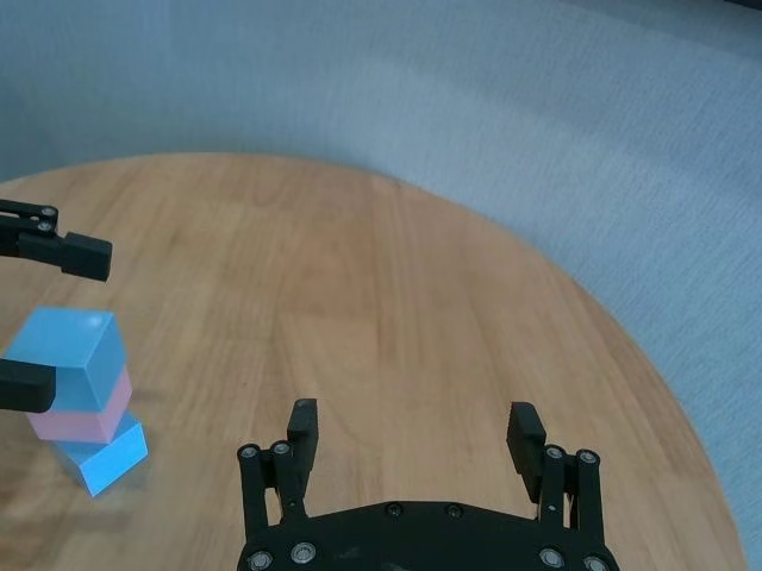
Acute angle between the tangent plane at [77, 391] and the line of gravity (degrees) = 2
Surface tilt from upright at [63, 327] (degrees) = 88
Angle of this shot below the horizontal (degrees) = 39
